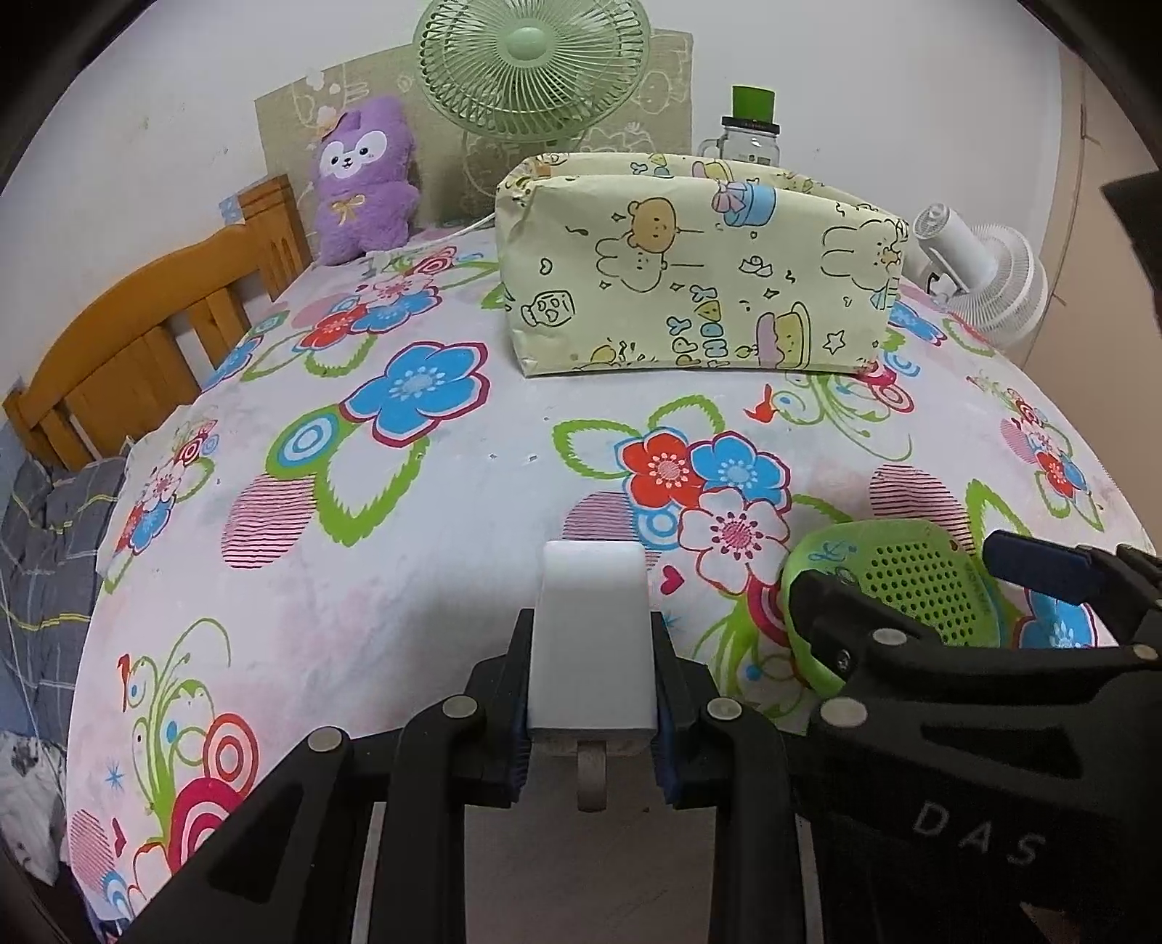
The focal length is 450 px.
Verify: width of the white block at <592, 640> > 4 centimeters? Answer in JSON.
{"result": false}
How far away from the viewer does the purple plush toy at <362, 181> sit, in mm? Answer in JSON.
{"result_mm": 360}
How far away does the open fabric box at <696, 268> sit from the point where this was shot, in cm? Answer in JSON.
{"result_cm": 16.8}
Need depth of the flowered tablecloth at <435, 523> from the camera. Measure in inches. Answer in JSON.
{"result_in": 6.4}
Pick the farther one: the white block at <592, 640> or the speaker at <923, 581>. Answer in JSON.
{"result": "speaker"}
